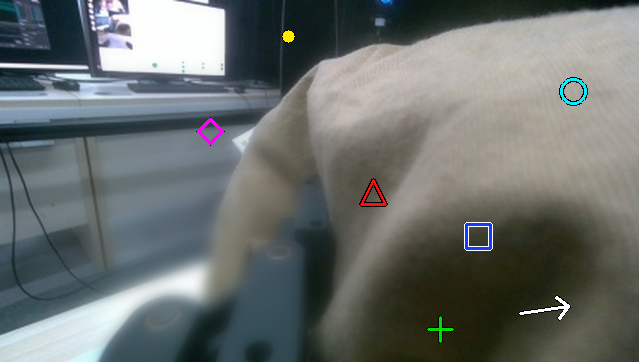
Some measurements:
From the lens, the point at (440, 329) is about 2.3 in away.
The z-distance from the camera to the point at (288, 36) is 65.5 in.
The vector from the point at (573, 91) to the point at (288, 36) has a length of 69.6 in.
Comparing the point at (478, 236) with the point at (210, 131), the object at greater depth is the point at (210, 131).
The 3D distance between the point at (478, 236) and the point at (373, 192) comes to 1.0 in.
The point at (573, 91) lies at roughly 2.3 in from the camera.
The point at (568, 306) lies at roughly 2.0 in from the camera.
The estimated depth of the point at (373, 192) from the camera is 2.9 in.
